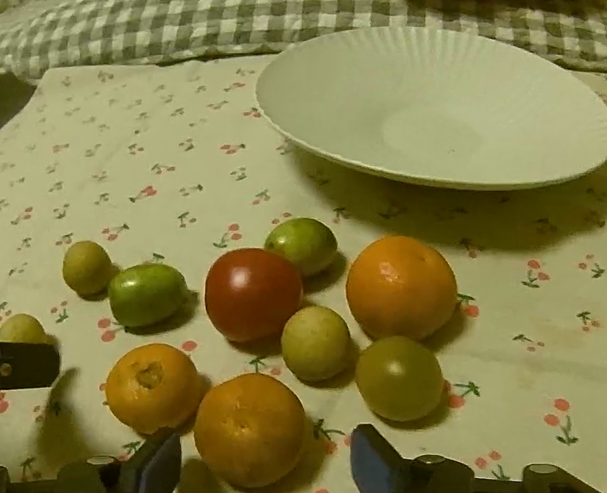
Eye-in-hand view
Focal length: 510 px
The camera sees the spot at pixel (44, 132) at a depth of 40.1 centimeters.
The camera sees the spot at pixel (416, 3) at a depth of 41.6 centimeters.
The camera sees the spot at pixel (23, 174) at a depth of 34.7 centimeters.
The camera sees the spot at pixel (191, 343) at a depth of 20.8 centimeters.
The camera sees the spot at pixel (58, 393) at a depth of 19.3 centimeters.
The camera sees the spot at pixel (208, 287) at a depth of 19.7 centimeters.
